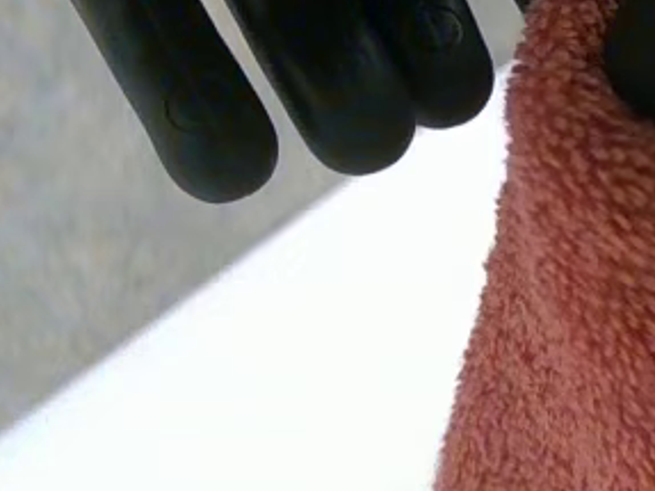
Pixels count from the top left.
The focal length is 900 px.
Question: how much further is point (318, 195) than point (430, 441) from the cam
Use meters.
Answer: ~0.322 m

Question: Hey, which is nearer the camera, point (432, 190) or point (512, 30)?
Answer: point (432, 190)

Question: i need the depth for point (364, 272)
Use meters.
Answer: ~0.533 m

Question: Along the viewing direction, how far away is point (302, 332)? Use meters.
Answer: ~0.515 m

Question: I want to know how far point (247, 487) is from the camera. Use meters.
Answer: ~0.421 m

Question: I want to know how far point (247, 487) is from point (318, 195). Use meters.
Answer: ~0.306 m

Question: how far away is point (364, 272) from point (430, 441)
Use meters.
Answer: ~0.180 m

